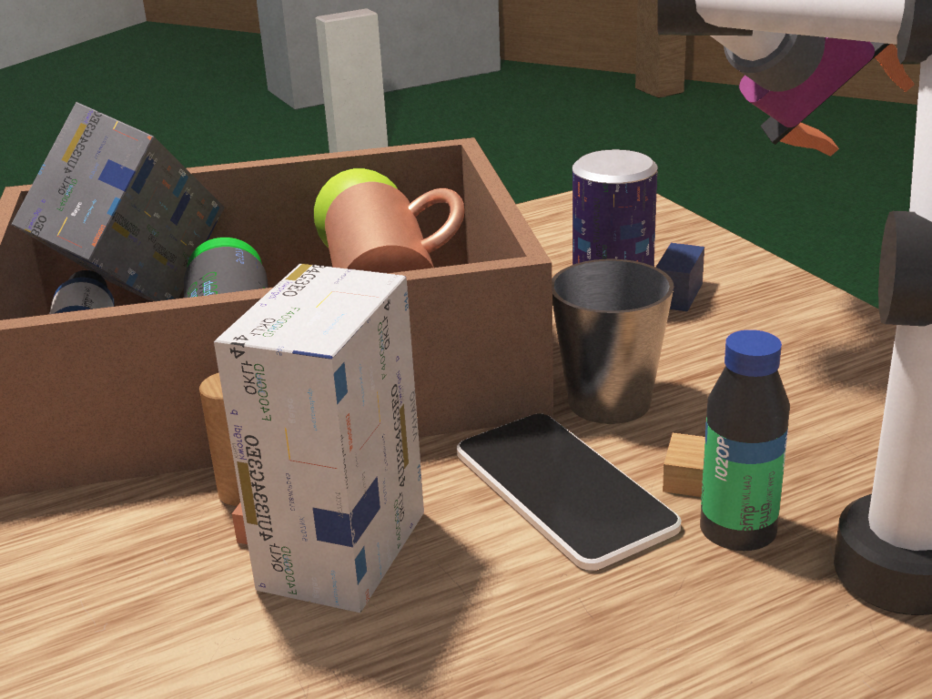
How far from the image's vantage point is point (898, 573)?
0.627m

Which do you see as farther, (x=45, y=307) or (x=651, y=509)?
(x=45, y=307)

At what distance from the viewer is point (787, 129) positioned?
3.018 ft

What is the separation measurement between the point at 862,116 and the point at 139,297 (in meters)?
2.697

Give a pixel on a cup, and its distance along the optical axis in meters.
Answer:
(611,339), 0.779 meters

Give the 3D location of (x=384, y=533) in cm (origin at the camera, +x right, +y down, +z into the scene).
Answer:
(-4.7, 10.6, 68.0)

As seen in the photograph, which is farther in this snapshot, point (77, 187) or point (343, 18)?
point (343, 18)

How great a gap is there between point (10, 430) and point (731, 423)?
17.64 inches

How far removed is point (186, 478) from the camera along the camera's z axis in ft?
2.579

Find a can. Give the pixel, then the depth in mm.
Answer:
[614,207], 908 mm

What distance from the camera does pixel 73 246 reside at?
78.8cm

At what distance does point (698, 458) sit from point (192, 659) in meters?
0.326

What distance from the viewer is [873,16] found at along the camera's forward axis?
0.606m

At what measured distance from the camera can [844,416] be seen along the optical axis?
817 millimetres

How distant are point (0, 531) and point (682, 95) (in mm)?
3027

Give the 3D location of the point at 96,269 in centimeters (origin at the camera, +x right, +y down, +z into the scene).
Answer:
(-26.9, -5.8, 86.3)

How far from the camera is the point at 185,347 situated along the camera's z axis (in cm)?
75.2

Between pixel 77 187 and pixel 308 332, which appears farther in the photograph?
pixel 77 187

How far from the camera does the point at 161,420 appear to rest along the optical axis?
773 mm
